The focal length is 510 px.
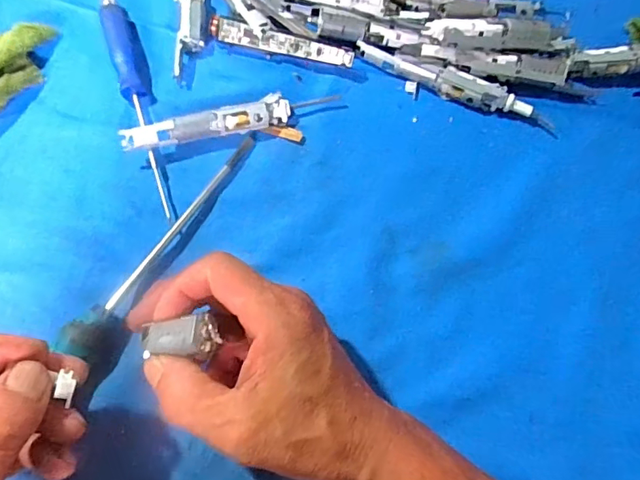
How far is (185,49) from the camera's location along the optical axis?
376mm

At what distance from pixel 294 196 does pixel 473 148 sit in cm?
13.2

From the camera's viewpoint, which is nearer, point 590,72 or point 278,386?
point 278,386

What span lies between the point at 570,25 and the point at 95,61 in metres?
0.362

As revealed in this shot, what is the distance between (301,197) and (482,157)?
129 mm

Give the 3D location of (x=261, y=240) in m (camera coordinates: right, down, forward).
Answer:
(-0.038, 0.000, 0.333)

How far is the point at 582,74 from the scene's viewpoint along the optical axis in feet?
1.244

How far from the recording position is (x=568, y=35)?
1.305 feet

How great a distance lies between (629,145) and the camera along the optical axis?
0.369 metres

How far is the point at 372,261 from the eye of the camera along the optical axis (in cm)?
32.9

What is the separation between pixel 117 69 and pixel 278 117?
121 mm

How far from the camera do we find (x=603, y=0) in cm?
41.1

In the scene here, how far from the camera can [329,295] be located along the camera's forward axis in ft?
1.065

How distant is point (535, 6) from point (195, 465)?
0.394 metres

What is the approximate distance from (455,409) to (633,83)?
10.91 inches

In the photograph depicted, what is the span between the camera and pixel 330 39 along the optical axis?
1.223 ft

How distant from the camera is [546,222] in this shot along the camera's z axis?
1.131 feet

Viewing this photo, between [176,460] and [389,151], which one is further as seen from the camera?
[389,151]

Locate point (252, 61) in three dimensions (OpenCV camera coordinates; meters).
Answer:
(-0.051, -0.135, 0.383)

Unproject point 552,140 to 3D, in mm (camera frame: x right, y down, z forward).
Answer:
(166, -71, 366)

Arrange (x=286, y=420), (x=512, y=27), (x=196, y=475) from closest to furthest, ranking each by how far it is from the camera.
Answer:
(x=286, y=420)
(x=196, y=475)
(x=512, y=27)

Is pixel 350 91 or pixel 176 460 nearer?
pixel 176 460

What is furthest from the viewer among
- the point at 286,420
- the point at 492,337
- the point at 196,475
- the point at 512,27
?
the point at 512,27
